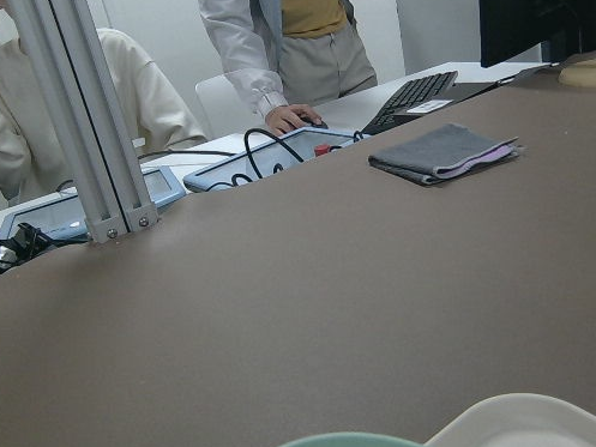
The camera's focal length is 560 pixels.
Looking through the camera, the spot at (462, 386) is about 29.1 centimeters away.
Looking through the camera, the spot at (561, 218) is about 43.4 centimeters away.
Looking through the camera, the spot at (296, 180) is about 64.4 centimeters away.
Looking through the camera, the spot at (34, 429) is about 33.4 centimeters away.
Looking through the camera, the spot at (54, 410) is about 34.7 centimeters away.
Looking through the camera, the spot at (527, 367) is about 29.3 centimeters away.
